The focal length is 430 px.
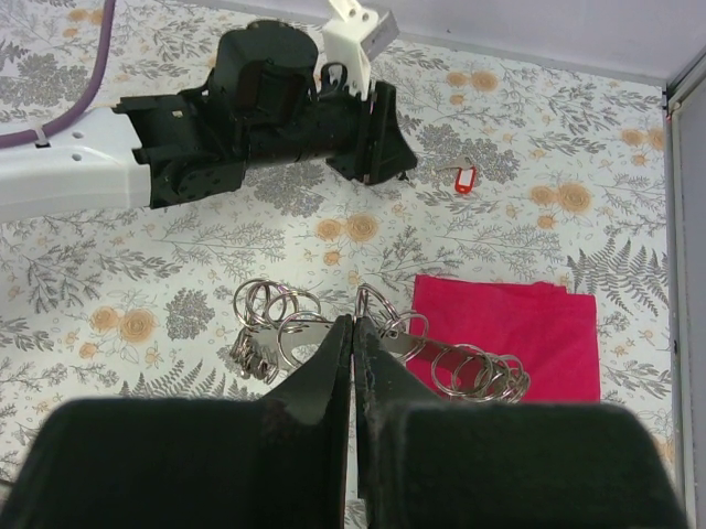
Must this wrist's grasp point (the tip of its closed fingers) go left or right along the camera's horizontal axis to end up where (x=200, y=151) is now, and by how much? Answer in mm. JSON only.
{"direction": "left", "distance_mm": 119}

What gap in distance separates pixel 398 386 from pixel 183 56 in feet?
2.358

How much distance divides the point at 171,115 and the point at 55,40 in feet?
1.723

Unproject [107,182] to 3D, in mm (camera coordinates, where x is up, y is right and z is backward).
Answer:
(61, -175, -301)

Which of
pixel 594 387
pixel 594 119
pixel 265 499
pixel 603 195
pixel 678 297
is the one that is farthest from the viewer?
pixel 594 119

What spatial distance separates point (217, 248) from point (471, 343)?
12.62 inches

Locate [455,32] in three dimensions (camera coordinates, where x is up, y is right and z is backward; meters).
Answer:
(0.373, 0.154, -0.673)

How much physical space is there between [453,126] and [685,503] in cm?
50.9

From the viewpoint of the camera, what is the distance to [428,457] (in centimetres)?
3.1

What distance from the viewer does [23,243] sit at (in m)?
0.534

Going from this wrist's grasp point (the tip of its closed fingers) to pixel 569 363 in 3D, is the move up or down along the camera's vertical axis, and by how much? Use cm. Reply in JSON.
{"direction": "down", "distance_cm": 8.1}

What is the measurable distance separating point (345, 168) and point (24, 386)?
0.425 meters

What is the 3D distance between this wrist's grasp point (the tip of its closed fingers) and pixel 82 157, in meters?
0.246

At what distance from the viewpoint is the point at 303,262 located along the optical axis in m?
0.526

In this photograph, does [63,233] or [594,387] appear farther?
[63,233]

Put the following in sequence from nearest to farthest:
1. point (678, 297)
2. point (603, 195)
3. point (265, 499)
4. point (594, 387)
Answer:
1. point (265, 499)
2. point (594, 387)
3. point (678, 297)
4. point (603, 195)

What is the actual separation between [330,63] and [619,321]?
42.8 centimetres

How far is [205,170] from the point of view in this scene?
1.103 feet

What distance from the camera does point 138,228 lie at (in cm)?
54.2

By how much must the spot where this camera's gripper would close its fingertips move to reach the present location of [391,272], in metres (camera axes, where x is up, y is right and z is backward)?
(0.014, 0.042, -0.371)

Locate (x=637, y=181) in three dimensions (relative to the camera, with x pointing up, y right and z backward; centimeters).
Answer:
(11.8, 37.5, -57.2)

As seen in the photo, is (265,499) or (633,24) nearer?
(265,499)

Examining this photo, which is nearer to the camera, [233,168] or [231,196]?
[233,168]

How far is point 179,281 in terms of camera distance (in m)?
0.516

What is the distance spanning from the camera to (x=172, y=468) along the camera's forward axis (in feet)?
0.102

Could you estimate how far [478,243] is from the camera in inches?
21.10

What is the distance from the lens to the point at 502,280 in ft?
1.698
